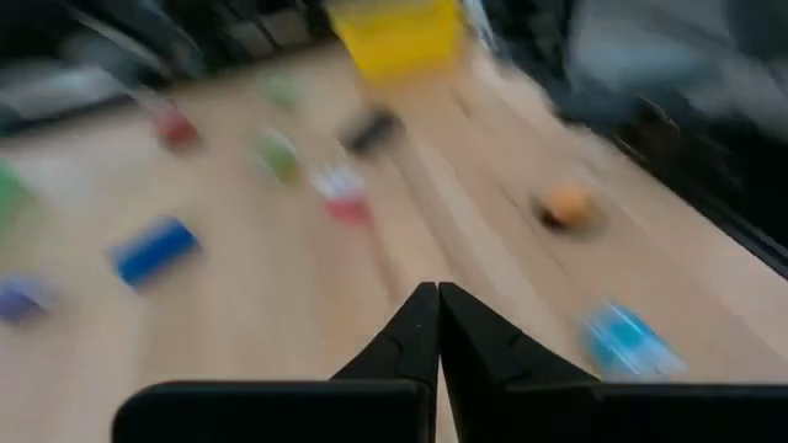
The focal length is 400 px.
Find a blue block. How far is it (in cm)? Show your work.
Location: (149, 252)
Edges: (142, 234), (164, 266)
Size in pixels = √((164 - 142)² + (266 - 234)²) = 39 px
True size ≈ 3.5 cm
Distance from the camera = focal length × true size / size in pixels = 400 × 3.5 / 39 = 35.9 cm
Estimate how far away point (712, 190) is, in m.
0.298
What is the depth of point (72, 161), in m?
0.511
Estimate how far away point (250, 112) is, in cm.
52.1
